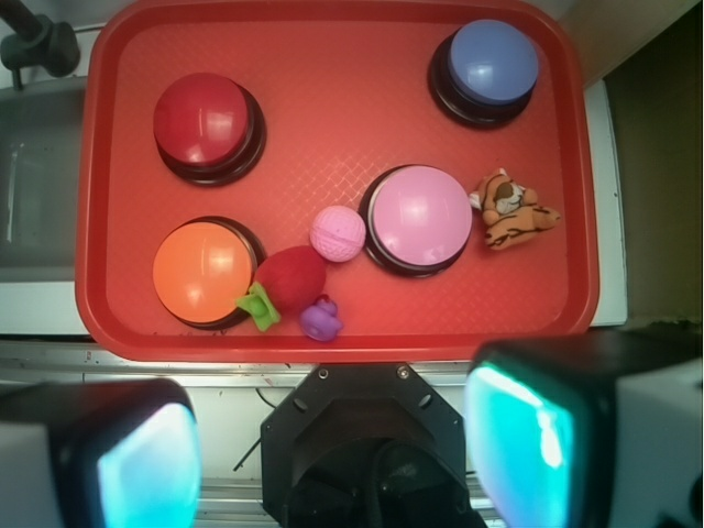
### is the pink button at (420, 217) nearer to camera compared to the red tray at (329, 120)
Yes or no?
yes

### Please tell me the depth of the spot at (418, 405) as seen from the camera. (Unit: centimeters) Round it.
26 centimeters

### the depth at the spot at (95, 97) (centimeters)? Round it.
28 centimeters

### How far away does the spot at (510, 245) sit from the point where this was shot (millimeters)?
293 millimeters

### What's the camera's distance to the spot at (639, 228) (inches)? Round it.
11 inches

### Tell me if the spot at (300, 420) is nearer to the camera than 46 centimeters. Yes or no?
yes

